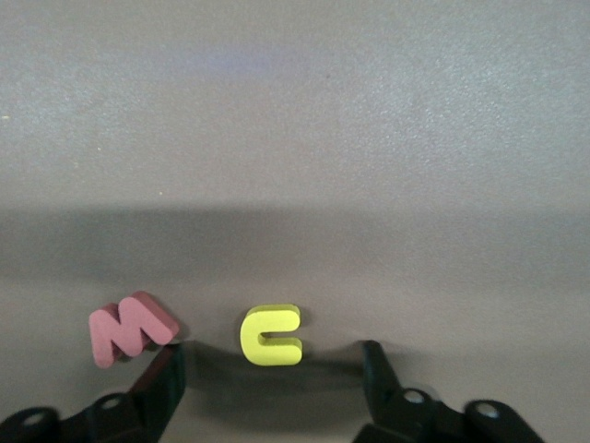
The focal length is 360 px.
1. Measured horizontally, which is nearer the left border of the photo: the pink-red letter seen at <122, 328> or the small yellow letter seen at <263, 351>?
the pink-red letter
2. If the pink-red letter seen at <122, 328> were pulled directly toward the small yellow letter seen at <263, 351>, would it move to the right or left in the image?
right
